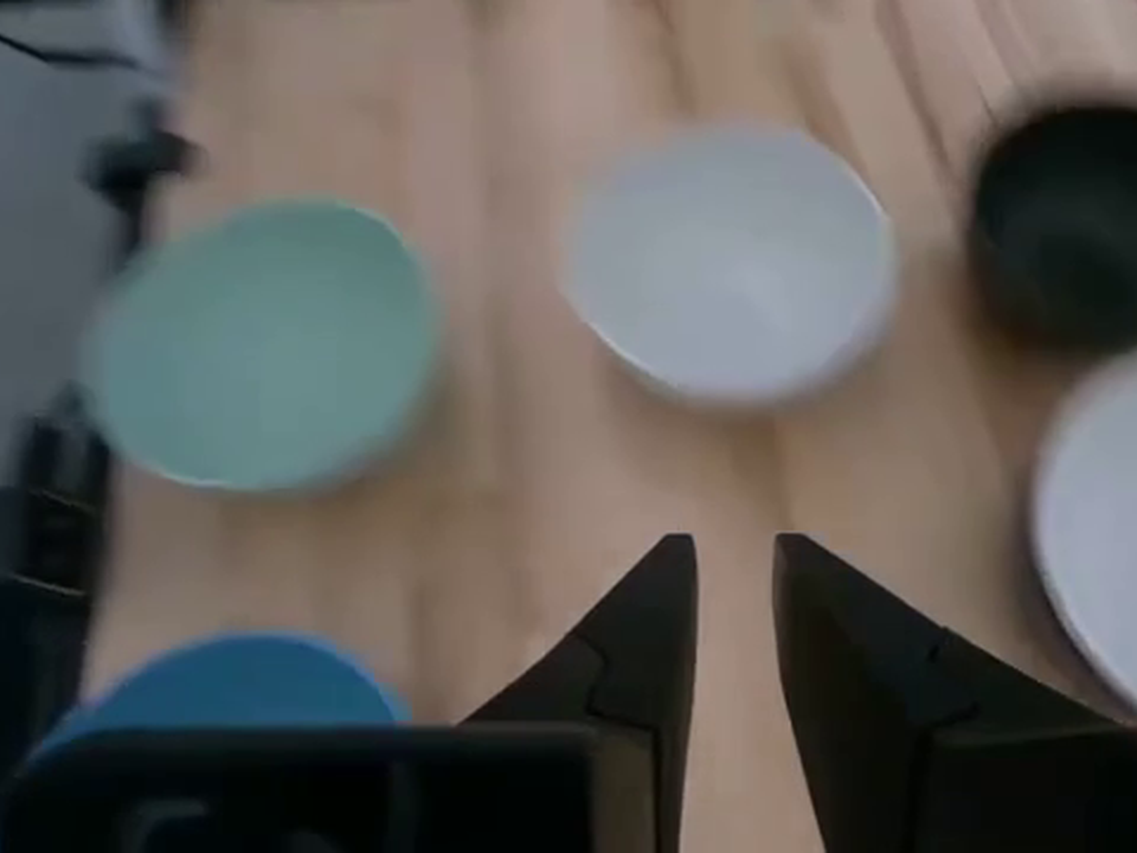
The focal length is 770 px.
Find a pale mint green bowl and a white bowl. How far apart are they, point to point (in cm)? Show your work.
Pale mint green bowl: at (259, 354), depth ≈ 39.1 cm
White bowl: at (733, 271), depth ≈ 41.3 cm
Gap across the image ≈ 24.8 cm
Depth gap = 41.3 − 39.1 = 2.2 cm
Total distance = √(gap across the image² + depth gap²) = √(24.8² + 2.2²) = 24.9 cm
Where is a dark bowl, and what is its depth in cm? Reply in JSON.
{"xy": [1133, 221], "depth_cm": 41.4}
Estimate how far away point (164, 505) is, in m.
0.383
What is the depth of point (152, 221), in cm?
45.8
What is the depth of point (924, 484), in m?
0.382
